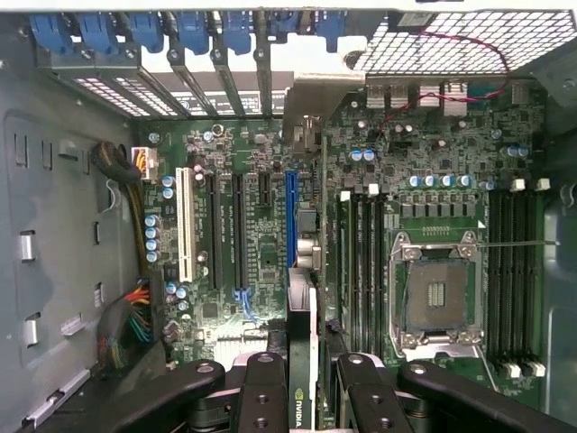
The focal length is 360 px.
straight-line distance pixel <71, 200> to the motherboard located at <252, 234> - 129mm
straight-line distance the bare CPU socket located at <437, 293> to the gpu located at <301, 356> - 203mm
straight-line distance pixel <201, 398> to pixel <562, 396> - 319mm
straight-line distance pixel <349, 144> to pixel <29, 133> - 207mm
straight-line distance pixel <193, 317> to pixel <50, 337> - 120mm
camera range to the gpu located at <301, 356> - 124mm
